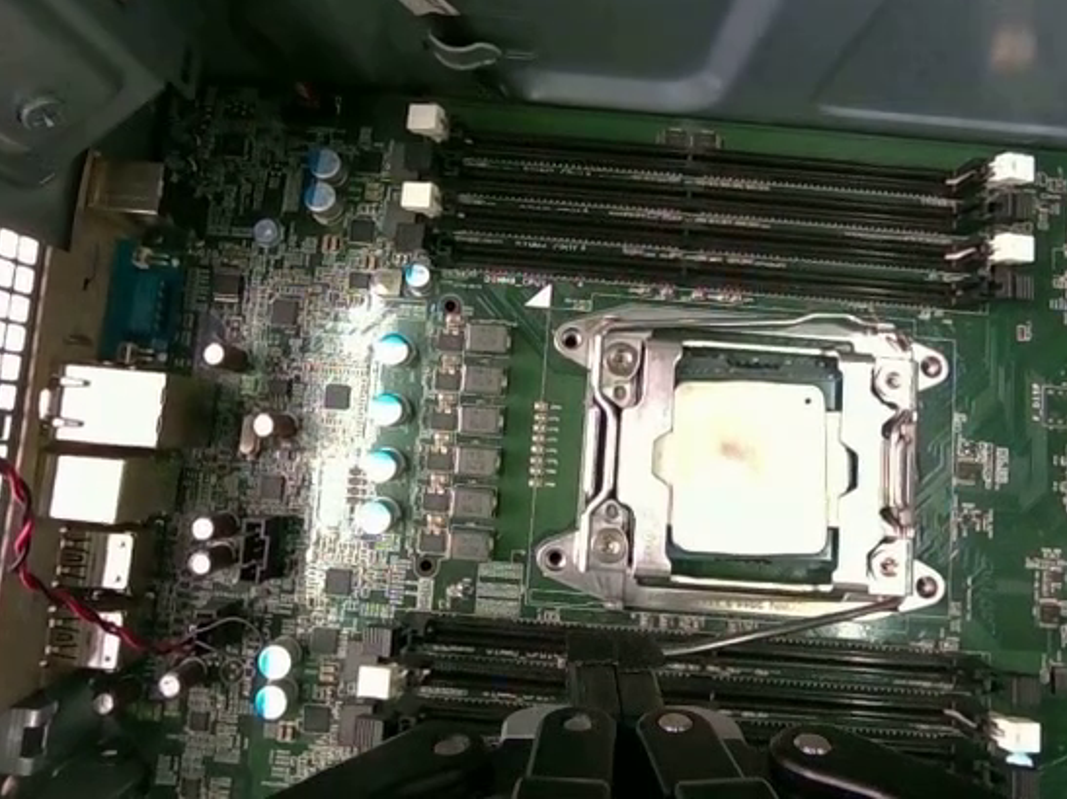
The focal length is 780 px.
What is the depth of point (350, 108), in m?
0.209
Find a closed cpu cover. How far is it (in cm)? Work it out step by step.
Location: (900, 451)
Endpoints: (583, 455), (916, 473)
Span in the image = √((916 − 583)² + (473 − 455)²) = 333 px
Actual span ≈ 8.3 cm
Distance from the camera = focal length × actual span / span in the image = 780 × 8.3 / 333 = 19.4 cm
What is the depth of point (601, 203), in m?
0.204
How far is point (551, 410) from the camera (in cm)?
19.9
